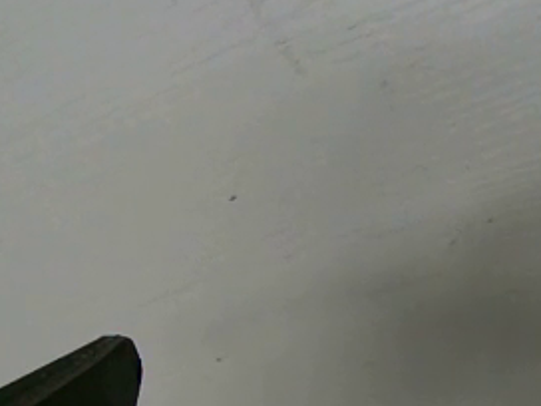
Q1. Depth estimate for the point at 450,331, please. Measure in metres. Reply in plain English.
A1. The point at 450,331 sits 0.254 metres from the camera.

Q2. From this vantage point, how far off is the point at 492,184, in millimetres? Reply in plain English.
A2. Seen from the camera, the point at 492,184 lies at a depth of 238 millimetres.

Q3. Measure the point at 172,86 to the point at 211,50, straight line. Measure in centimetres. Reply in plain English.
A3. In the real scene, the point at 172,86 and the point at 211,50 are separated by 1.9 centimetres, point to point.

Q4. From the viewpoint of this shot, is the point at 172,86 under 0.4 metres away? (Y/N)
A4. Y

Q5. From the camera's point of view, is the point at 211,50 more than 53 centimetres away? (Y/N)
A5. N

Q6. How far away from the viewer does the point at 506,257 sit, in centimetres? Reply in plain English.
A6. The depth of the point at 506,257 is 24.2 centimetres.

